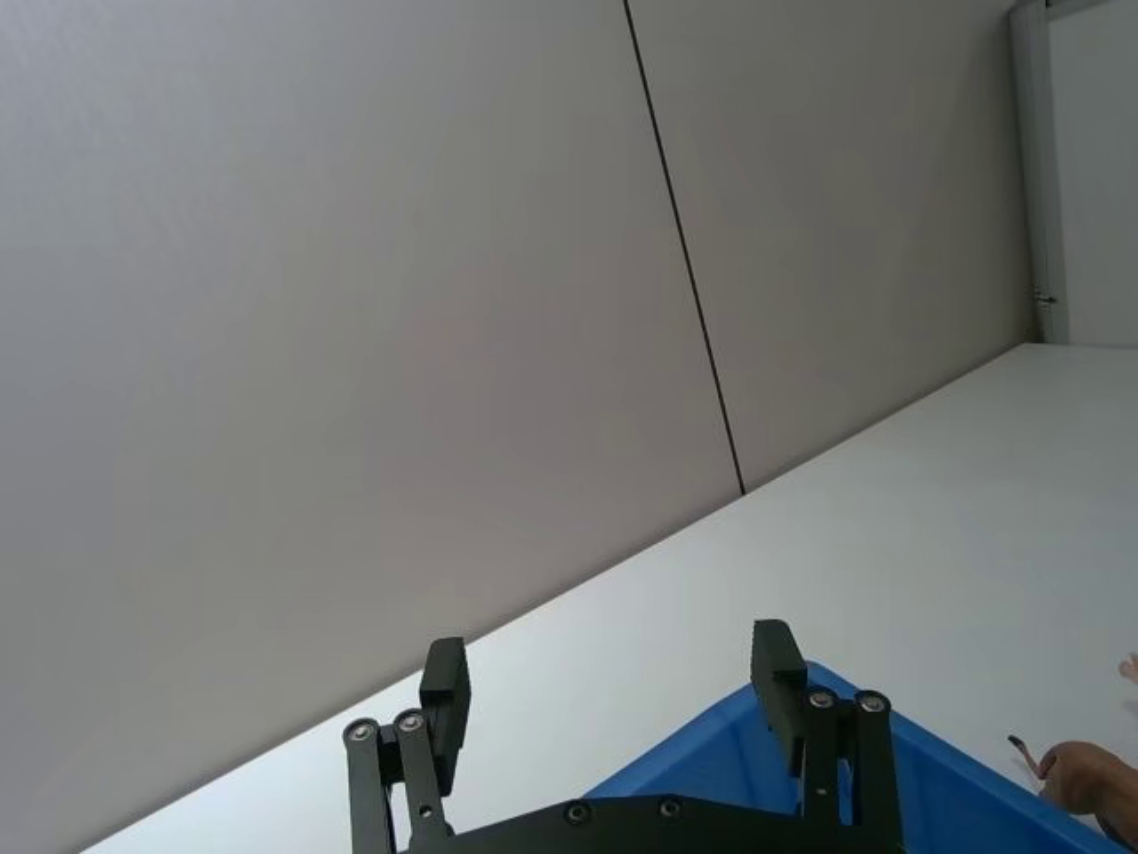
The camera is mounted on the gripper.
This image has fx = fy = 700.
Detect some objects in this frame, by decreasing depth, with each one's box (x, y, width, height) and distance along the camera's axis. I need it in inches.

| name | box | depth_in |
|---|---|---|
| brown toy animal | [1008, 735, 130, 112] | 10.8 |
| blue plastic bin | [587, 664, 533, 190] | 10.1 |

